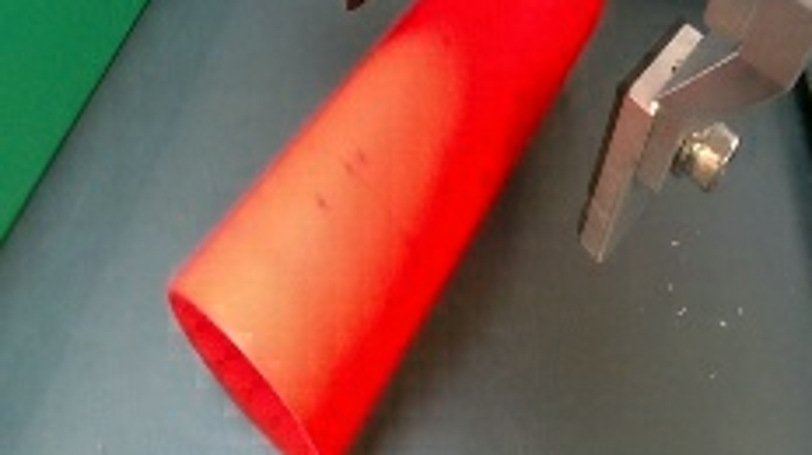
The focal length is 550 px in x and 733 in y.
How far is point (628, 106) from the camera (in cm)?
10.5
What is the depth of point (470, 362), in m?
0.160
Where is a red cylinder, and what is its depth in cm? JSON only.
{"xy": [306, 299], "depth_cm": 11.5}
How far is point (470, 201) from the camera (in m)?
0.147
